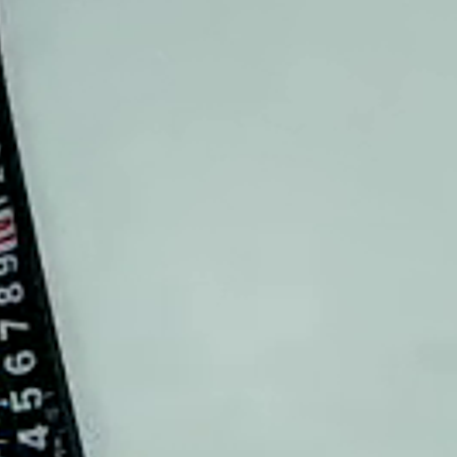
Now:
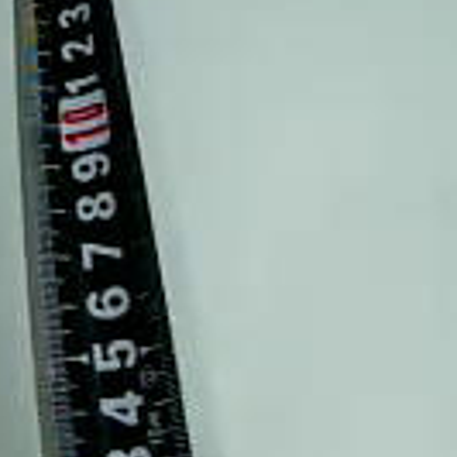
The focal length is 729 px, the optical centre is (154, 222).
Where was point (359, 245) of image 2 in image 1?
[214, 304]
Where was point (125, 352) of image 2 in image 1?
[34, 396]
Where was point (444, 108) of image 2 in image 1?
[285, 194]
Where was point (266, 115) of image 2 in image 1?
[139, 209]
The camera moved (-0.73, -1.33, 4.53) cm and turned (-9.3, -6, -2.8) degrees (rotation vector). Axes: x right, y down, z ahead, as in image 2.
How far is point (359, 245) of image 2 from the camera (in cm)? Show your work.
Match in image 1: (214, 304)
Lens distortion: too large to triangulate
Depth ~ 15.5 cm
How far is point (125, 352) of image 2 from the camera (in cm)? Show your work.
Match in image 1: (34, 396)
Lens distortion: too large to triangulate
Depth ~ 12.4 cm
